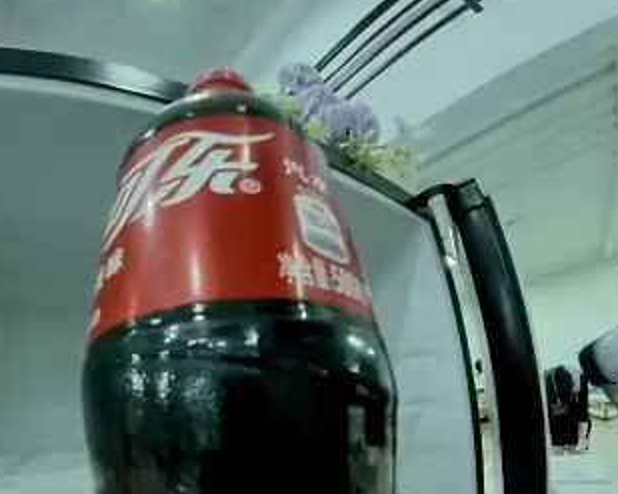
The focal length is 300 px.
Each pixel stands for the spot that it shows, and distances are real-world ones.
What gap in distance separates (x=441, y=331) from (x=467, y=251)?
7.1 centimetres

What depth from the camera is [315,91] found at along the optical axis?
233mm

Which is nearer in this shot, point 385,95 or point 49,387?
point 49,387

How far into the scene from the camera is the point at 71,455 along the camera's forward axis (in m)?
0.160

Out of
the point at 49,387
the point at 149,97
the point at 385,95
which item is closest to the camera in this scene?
the point at 149,97

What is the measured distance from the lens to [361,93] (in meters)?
2.313

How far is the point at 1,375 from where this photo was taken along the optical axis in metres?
0.155

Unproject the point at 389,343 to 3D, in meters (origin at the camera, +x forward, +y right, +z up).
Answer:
(0.266, 0.075, -0.084)

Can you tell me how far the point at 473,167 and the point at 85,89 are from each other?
281.3 centimetres

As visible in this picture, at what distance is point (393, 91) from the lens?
6.822 feet

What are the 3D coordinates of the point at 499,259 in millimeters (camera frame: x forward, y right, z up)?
(241, 155, -3)

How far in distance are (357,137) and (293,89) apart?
0.074 m

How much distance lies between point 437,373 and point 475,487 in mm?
97

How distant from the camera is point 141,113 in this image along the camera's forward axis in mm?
124

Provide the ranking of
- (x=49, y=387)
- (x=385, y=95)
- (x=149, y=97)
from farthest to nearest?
1. (x=385, y=95)
2. (x=49, y=387)
3. (x=149, y=97)

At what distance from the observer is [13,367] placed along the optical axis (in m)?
0.165

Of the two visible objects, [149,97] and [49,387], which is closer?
[149,97]

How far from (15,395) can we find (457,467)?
375mm

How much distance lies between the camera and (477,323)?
23.5 centimetres

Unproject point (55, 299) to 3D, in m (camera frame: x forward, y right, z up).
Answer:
(0.207, -0.221, -0.033)

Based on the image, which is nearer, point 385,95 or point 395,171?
point 395,171

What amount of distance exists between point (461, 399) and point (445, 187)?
6.95 inches

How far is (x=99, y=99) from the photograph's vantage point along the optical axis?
112 mm
